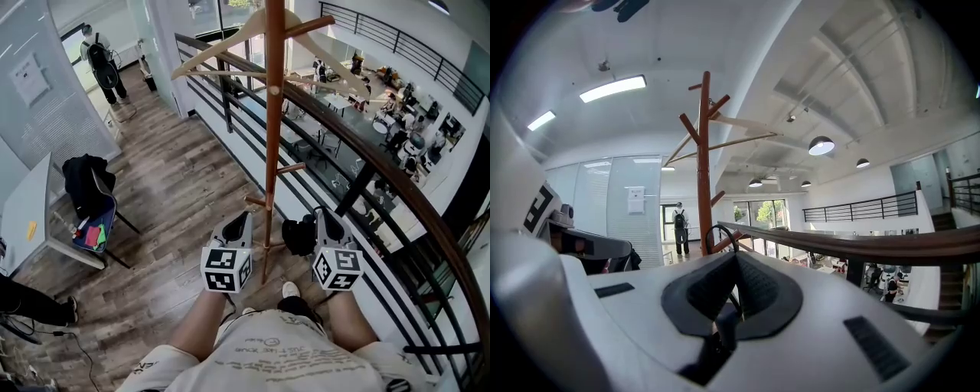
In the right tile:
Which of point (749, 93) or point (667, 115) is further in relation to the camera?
point (667, 115)

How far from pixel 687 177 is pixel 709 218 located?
4.195 meters

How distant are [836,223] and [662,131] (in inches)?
289.51

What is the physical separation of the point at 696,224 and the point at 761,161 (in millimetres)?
3621

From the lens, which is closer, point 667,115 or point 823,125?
point 667,115

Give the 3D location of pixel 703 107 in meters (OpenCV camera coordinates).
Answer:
(-0.107, -0.288, 0.326)

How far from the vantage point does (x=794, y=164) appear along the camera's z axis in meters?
4.944

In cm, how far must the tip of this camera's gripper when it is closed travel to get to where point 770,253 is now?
656.5

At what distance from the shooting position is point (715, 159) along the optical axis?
2.349m

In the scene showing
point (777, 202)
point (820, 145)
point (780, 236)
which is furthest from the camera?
point (777, 202)

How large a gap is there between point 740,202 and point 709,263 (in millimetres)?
5613

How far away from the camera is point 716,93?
1864mm

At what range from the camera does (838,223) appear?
4.343 m

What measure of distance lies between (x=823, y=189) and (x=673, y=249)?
273.07 inches

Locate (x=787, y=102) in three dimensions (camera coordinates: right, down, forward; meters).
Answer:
(1.170, -2.116, 2.103)

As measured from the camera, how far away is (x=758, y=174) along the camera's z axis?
5508 millimetres

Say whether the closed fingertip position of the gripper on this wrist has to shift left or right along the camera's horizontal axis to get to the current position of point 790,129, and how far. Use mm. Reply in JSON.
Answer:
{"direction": "right", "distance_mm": 1691}

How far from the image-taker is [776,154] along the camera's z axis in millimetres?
4257

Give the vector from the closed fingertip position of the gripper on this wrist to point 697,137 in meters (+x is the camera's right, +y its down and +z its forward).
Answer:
(-0.097, -0.209, 0.181)

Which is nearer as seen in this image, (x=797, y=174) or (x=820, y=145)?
(x=820, y=145)

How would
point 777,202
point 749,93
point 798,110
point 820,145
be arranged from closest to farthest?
point 749,93 → point 820,145 → point 798,110 → point 777,202

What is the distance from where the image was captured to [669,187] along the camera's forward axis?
3805 mm

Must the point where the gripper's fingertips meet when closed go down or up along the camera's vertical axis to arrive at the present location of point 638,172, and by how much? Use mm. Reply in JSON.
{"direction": "up", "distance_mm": 493}

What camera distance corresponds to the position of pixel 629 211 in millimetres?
1664

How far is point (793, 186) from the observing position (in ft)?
16.862

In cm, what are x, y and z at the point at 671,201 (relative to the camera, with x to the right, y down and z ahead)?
(-231.5, 22.4, 379.8)

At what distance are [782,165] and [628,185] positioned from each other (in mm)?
5254
